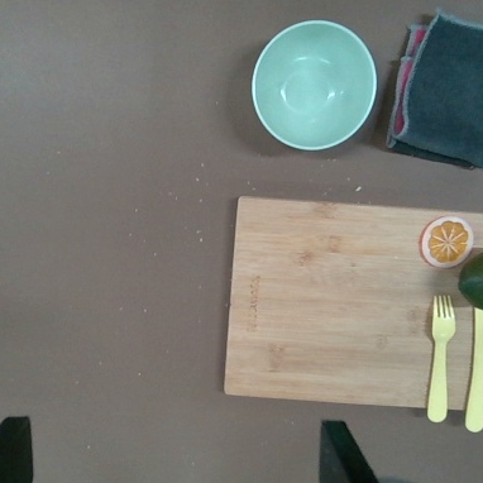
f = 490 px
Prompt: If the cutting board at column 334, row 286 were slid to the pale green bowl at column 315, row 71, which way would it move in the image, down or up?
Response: up

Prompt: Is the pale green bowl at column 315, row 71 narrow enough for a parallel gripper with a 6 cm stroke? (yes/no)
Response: no

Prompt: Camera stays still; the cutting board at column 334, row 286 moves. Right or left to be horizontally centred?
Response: left

